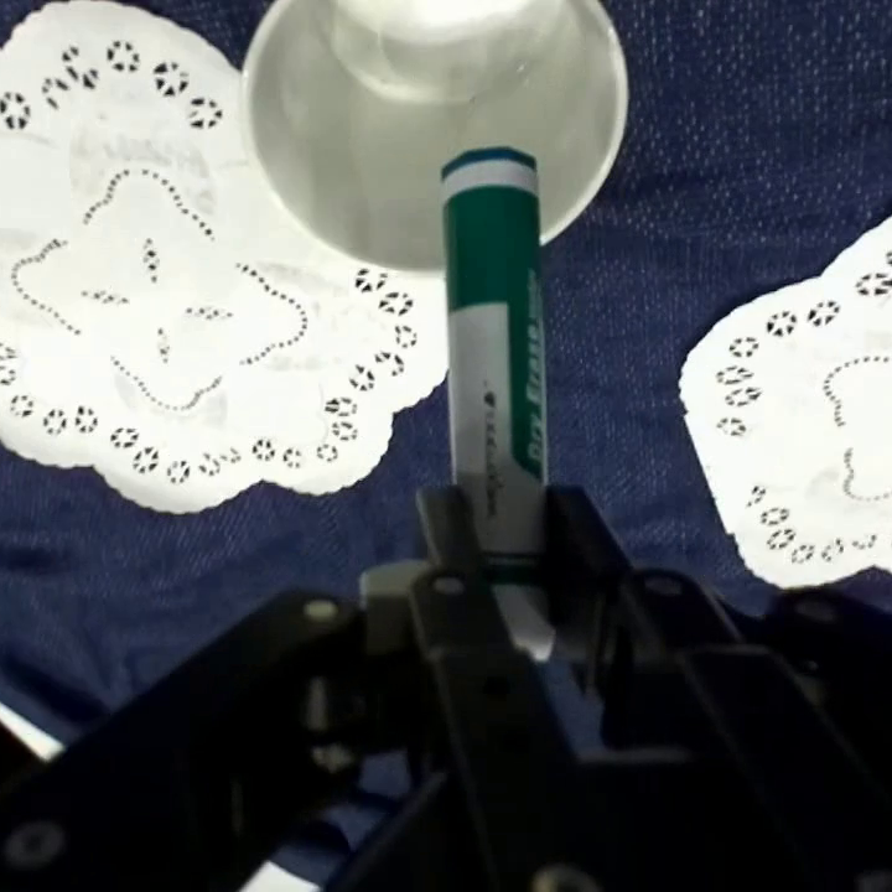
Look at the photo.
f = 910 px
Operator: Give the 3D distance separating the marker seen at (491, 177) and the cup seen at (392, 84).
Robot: 13.4 centimeters
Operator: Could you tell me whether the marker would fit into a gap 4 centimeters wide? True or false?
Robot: True
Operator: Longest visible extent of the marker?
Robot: 8.3 centimeters
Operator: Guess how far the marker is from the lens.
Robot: 17.4 centimeters
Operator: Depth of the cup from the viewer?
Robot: 29.1 centimeters
